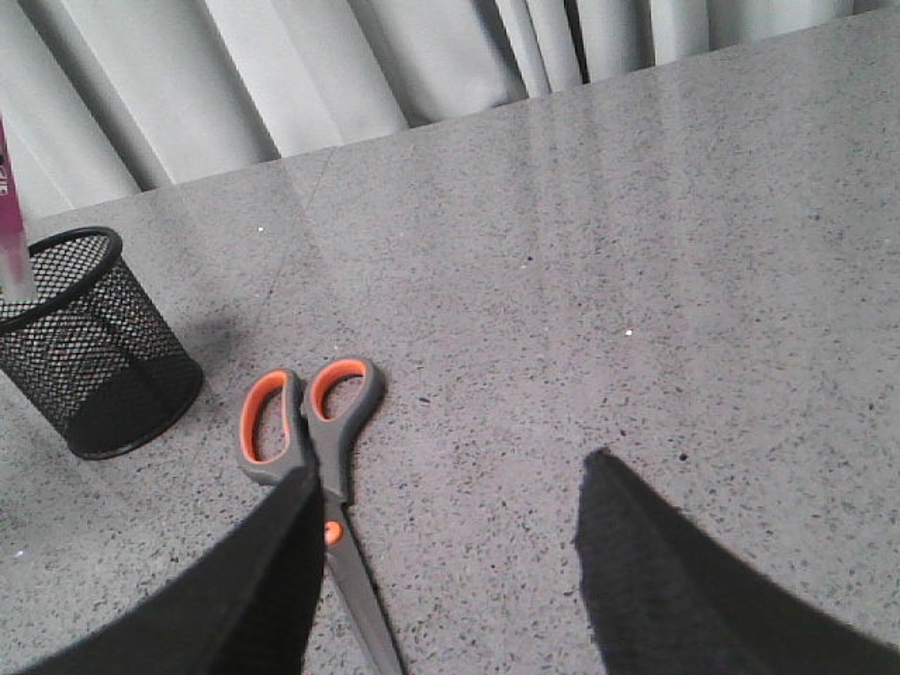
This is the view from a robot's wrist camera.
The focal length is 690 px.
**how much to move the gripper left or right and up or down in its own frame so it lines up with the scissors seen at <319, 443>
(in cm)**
6 centimeters to the left, 10 centimeters down.

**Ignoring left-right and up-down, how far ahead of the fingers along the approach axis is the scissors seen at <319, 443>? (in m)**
0.19 meters.

